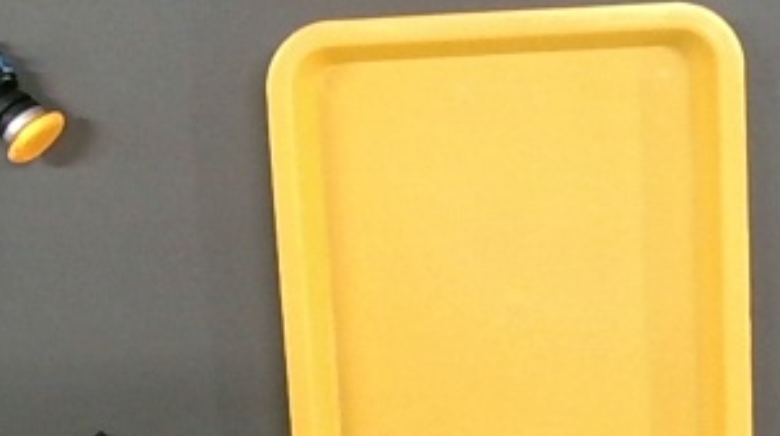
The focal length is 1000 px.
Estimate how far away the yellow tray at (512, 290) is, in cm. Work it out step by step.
True size ≈ 26.6 cm
Edges: (283, 309), (750, 288)
Size in pixels = √((750 − 283)² + (309 − 288)²) = 467 px
Distance = focal length × true size ÷ size in pixels = 1000 × 26.6 ÷ 467 = 57.0 cm
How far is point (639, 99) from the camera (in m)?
0.58
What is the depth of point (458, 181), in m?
0.59
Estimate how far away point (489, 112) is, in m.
0.59
